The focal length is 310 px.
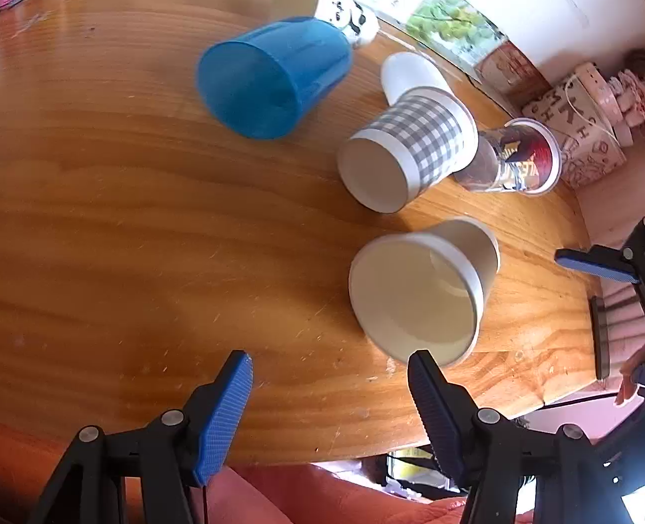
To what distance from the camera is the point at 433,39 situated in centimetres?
39.4

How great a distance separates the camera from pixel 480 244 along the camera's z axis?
150mm

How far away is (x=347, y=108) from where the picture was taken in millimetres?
229

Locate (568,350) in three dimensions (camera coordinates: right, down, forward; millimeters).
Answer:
(316, 109, 289)

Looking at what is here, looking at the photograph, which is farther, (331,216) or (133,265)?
(331,216)

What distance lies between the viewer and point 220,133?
0.172 m

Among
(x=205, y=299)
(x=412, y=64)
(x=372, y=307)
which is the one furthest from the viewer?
(x=412, y=64)

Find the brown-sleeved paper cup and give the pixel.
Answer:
(422,289)

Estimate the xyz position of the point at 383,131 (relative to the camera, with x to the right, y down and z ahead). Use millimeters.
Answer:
(34, -73, 159)

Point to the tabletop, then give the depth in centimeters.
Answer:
(77, 224), 11.9 centimeters

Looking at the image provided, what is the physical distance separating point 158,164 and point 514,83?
0.631 meters

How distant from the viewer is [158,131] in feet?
0.506

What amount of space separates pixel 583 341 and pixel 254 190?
1.575ft

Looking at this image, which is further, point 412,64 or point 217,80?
point 412,64

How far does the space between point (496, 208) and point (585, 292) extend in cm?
29.4

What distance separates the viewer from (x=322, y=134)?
20.7 cm

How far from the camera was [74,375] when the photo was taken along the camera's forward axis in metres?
0.099

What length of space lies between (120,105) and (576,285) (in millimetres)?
580

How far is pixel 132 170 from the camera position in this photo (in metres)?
0.141
